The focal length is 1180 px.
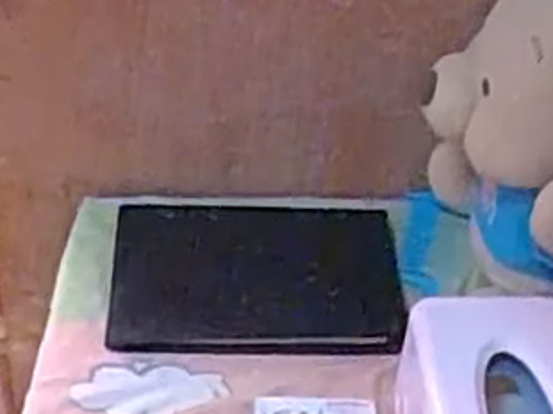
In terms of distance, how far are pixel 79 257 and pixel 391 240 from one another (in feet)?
0.86

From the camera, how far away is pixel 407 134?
1.08 metres

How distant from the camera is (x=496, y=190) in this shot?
0.87m

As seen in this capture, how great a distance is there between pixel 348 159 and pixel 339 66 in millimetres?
101

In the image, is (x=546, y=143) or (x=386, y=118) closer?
(x=546, y=143)

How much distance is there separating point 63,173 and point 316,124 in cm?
23.6

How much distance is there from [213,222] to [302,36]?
0.18 metres

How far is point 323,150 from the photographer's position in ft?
3.55

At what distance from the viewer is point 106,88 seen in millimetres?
1046

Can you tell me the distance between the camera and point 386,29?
1.00 meters

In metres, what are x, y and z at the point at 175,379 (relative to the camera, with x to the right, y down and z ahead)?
(-0.076, 0.130, 0.900)

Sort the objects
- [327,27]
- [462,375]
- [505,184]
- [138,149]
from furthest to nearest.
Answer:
[138,149]
[327,27]
[505,184]
[462,375]

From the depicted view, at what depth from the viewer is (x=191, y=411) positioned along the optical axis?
0.87 meters

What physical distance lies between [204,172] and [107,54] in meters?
0.14

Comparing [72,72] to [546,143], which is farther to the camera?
[72,72]

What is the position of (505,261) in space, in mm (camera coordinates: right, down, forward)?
(176, 42, 895)

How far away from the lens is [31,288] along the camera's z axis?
3.665 feet

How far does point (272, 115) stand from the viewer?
105.2 cm

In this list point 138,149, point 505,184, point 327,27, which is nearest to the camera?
point 505,184

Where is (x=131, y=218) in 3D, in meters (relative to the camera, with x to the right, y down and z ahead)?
(-0.124, 0.010, 1.026)

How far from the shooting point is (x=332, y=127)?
3.511 ft

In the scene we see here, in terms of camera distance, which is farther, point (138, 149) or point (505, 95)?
point (138, 149)

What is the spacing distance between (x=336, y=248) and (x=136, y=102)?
0.722ft
